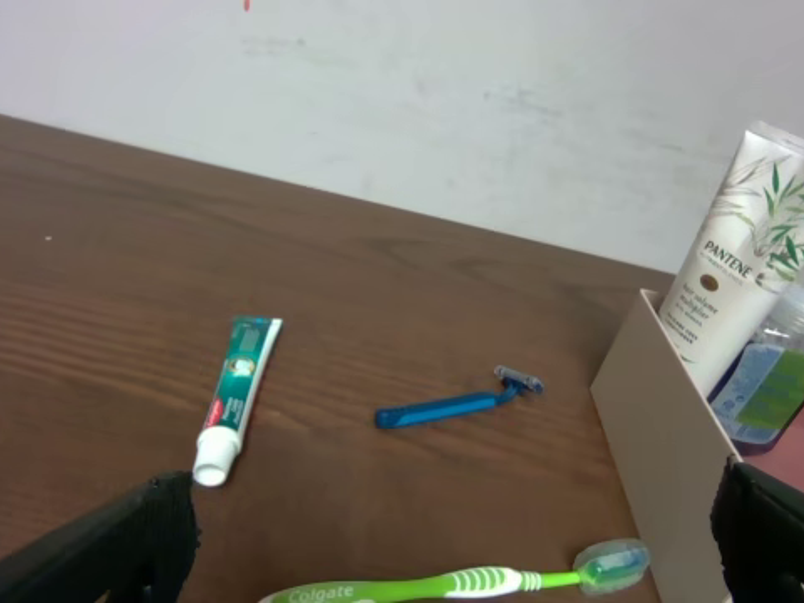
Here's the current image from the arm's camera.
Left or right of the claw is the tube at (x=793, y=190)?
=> Right
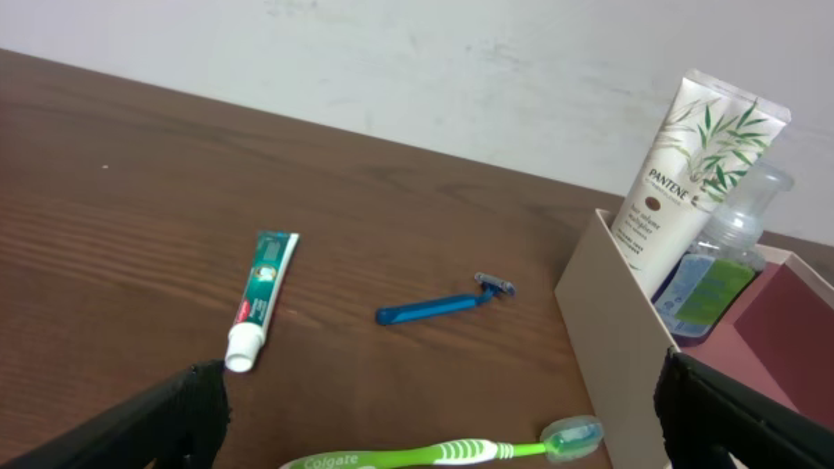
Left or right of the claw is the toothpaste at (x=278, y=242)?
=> Left
